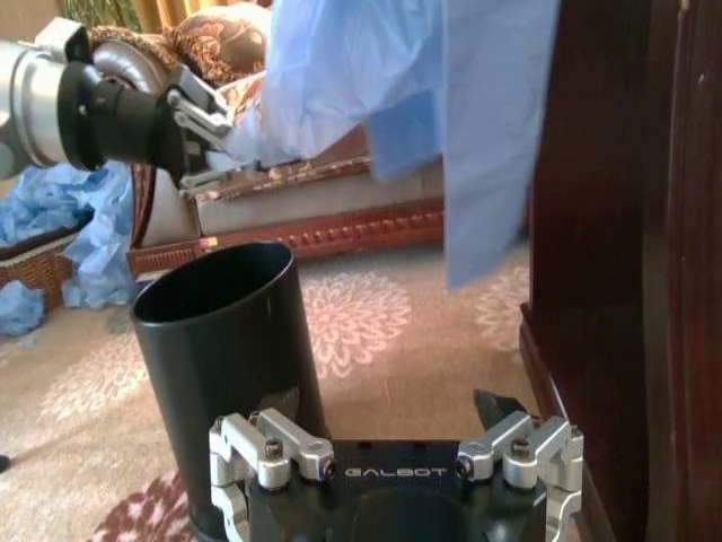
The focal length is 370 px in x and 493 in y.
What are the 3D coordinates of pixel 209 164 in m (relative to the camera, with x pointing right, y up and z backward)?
(-0.147, 0.081, -0.346)

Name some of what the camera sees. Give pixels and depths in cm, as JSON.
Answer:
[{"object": "trash bin", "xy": [226, 349], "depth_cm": 41.2}]

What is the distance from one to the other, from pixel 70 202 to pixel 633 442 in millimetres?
1787

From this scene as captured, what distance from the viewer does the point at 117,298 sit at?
1.290m

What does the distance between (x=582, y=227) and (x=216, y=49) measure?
0.996 meters

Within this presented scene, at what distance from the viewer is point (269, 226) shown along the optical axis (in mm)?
1075

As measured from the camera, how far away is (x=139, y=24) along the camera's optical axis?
8.170ft

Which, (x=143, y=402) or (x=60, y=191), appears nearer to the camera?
(x=143, y=402)

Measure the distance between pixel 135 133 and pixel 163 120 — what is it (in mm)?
25

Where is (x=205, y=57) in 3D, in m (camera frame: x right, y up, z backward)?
(-0.451, 0.471, -1.036)

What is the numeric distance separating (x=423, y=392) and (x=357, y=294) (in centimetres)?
40.0

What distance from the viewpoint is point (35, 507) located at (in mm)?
613

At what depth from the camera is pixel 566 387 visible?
0.491 metres

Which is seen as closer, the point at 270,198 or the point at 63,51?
the point at 63,51

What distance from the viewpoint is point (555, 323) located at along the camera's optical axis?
60.5 centimetres

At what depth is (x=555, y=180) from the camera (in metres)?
0.582

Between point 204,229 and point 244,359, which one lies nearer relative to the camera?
point 244,359

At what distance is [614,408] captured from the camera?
0.451 m
